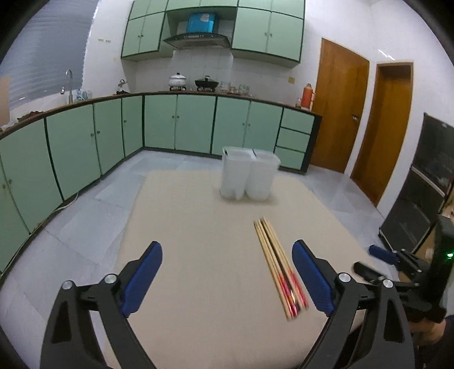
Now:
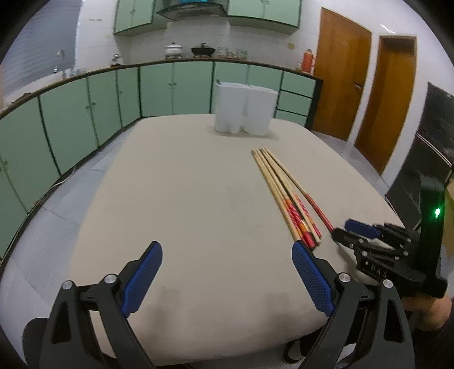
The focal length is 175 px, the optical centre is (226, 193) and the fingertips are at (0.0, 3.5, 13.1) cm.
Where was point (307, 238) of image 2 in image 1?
[293, 307]
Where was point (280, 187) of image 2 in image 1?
[276, 263]
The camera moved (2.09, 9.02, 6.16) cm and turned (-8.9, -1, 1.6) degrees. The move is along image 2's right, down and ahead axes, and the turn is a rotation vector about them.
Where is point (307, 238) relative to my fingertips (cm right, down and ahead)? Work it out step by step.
Same point in image 1: (293, 307)
Lens distortion: too large to triangulate
Depth ~ 18.6 cm
Right of the camera ~ 9.6 cm
Down from the camera ~ 5.4 cm
From the fingertips = (right, down, depth) - fingertips = (9.6, 5.4, 18.6) - (0.0, 3.5, 13.1) = (9.6, 1.9, 5.5) cm
Between the fingers? no
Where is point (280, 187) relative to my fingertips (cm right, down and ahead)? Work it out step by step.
Same point in image 1: (276, 263)
Lens distortion: too large to triangulate
Depth ~ 25.7 cm
Right of the camera ~ 8.2 cm
Down from the camera ~ -0.8 cm
From the fingertips = (right, down, depth) - fingertips = (8.2, -0.8, 25.7) - (0.0, 3.5, 13.1) = (8.2, -4.3, 12.6) cm
Between the fingers? no
